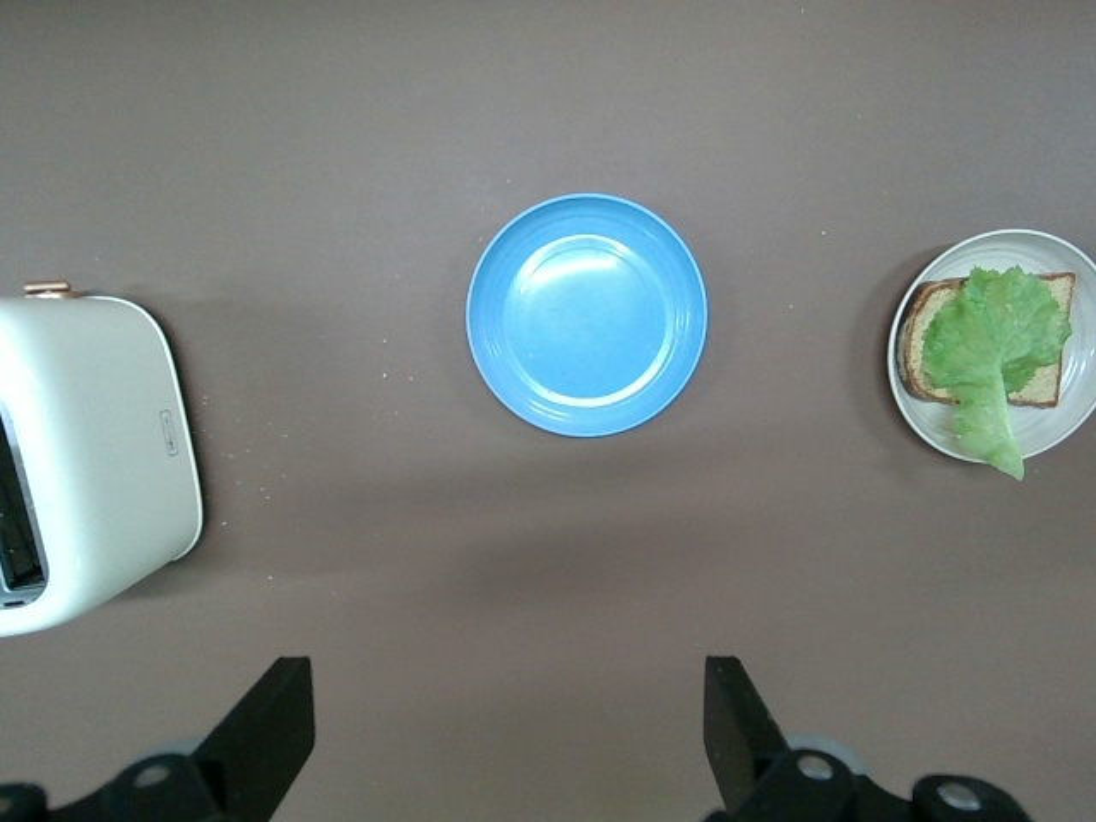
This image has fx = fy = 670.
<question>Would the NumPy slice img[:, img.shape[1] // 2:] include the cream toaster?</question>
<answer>No</answer>
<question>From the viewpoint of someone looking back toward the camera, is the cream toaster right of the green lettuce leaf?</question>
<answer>Yes</answer>
